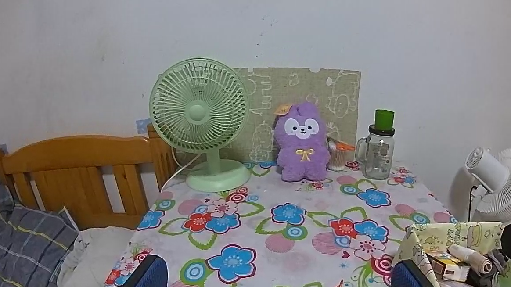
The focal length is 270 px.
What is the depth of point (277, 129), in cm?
72.1
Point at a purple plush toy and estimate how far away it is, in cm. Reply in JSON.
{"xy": [302, 147], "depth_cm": 68.4}
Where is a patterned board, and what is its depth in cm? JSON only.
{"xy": [301, 93], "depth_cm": 74.6}
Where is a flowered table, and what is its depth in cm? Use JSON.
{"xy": [275, 269], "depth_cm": 42.1}
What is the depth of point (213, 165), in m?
0.69
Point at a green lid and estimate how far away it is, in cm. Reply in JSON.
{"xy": [384, 119], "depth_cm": 64.9}
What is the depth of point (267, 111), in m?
0.76
